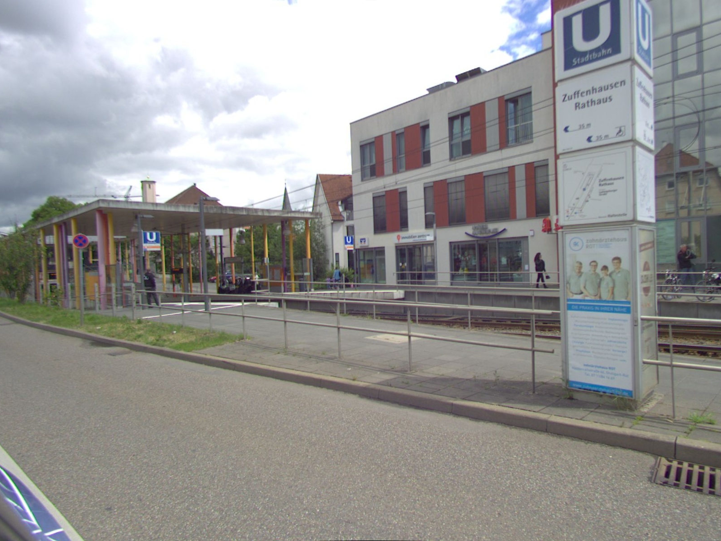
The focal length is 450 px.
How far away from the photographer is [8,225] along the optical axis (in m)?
23.1

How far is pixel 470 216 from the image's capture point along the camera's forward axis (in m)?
27.1

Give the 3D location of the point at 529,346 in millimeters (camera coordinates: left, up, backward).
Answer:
(-3013, -1313, -7895)

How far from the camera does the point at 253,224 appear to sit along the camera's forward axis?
3374cm

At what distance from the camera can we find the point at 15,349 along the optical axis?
11.1 m

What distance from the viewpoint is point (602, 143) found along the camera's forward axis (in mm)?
4404

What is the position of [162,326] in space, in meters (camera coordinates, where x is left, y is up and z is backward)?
(5.42, -1.49, -12.54)

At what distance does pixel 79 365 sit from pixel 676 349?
31.4 ft

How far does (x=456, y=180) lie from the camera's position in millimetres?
27639

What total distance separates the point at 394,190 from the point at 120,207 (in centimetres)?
1698

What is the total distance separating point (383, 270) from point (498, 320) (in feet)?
77.9

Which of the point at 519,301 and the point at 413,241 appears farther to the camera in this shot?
the point at 413,241

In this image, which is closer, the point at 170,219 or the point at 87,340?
the point at 87,340

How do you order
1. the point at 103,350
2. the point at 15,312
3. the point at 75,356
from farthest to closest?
the point at 15,312, the point at 103,350, the point at 75,356

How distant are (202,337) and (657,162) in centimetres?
1976

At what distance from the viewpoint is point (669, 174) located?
19.0 meters

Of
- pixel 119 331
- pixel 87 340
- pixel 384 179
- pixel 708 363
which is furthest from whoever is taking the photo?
pixel 384 179

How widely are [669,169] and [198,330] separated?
65.0 ft

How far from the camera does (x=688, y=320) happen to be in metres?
3.89

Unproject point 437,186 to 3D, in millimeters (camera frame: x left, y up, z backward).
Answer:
(-5003, 5237, -28780)

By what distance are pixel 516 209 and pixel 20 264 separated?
2586cm

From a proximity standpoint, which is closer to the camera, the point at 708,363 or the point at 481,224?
the point at 708,363

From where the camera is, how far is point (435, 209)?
28906mm
